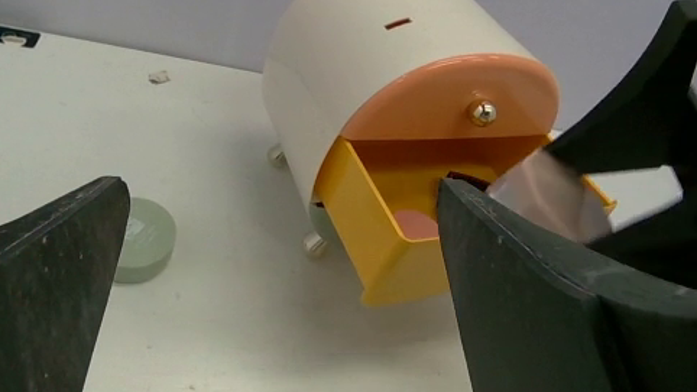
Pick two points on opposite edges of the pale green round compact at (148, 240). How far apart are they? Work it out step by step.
True size ~ 7.1 cm
Opposite edges: (140, 282), (156, 204)
Size in the image = sqrt((156 - 140)**2 + (282 - 204)**2) = 80 px
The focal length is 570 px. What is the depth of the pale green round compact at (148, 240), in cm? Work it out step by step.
Depth = focal length * true size / size in the image = 570 * 7.1 / 80 = 50.6 cm
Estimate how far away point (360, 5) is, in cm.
48.4
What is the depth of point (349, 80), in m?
0.448
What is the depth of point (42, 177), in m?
0.548
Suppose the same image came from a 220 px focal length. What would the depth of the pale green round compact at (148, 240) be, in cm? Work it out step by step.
Depth = focal length * true size / size in the image = 220 * 7.1 / 80 = 19.5 cm
